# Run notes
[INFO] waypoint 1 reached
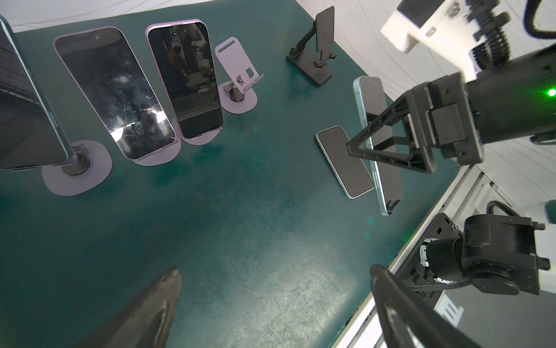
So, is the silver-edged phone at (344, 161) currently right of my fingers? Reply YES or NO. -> YES
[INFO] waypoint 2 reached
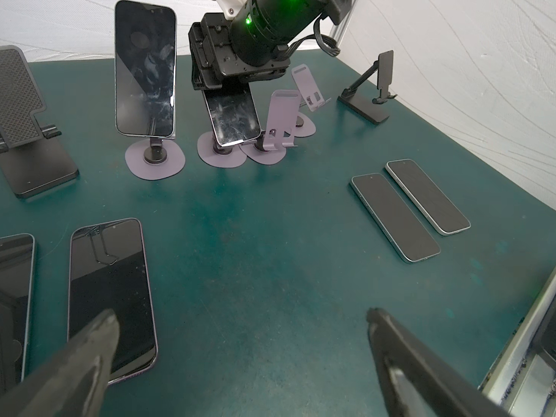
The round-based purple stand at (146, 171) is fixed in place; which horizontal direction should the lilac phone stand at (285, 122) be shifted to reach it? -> Left
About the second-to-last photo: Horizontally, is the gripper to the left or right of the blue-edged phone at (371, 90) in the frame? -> Left
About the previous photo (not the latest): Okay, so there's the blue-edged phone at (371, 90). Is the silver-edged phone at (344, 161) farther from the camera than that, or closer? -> Farther
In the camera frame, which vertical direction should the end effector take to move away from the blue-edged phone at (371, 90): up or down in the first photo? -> Down
